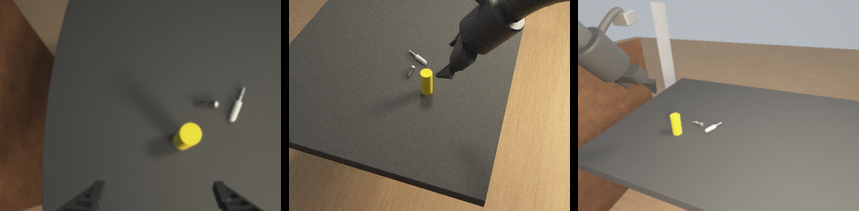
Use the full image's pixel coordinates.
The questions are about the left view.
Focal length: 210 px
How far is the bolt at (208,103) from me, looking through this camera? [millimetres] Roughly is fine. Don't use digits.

Three hundred seventeen millimetres.

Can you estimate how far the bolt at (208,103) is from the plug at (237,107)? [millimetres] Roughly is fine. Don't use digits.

Forty-nine millimetres.

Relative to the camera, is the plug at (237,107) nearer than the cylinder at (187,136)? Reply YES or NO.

NO.

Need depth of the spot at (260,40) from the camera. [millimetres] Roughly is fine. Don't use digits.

Three hundred sixty-five millimetres.

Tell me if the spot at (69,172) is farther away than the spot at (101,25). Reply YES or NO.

NO.

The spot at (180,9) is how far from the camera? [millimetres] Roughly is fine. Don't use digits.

Three hundred eighty-eight millimetres.

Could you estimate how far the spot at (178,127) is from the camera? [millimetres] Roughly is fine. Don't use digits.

Three hundred sixteen millimetres.

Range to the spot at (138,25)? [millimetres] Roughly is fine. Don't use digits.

Three hundred seventy-six millimetres.

